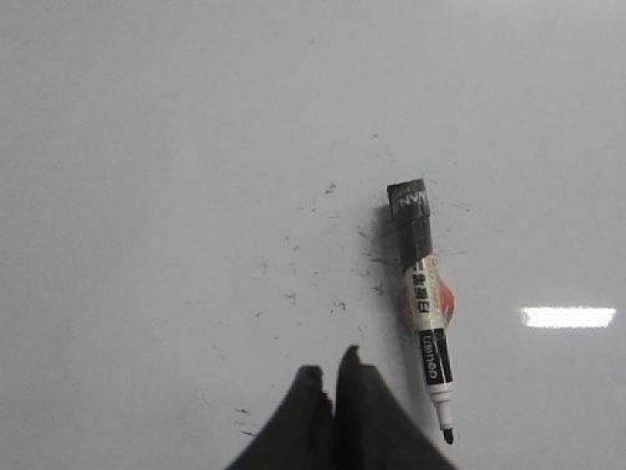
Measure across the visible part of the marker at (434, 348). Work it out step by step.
Real size ≈ 13.9 cm
Edge pixels: (411, 181), (447, 443)
Size in pixels = sqrt((447 - 411)^2 + (443 - 181)^2) = 264 px
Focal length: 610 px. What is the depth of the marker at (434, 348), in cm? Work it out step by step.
Depth = focal length * real size / size in pixels = 610 * 13.9 / 264 = 32.1 cm
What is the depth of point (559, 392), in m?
0.342
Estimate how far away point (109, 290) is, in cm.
37.4
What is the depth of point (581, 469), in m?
0.334
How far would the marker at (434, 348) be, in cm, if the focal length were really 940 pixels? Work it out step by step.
Depth = focal length * real size / size in pixels = 940 * 13.9 / 264 = 49.5 cm
